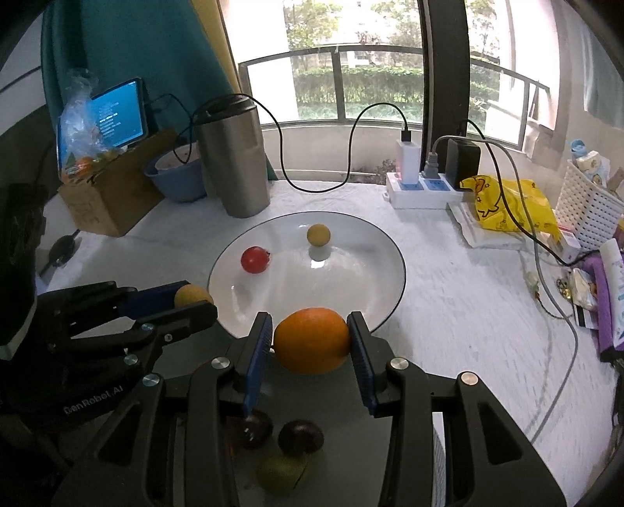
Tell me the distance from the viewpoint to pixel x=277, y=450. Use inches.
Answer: 4.8
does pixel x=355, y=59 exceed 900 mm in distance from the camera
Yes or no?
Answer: Yes.
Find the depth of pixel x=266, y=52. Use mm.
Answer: 1333
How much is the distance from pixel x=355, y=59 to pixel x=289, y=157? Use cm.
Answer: 98.2
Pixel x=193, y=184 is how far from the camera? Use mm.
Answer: 366
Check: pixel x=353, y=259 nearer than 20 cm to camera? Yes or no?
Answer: No.
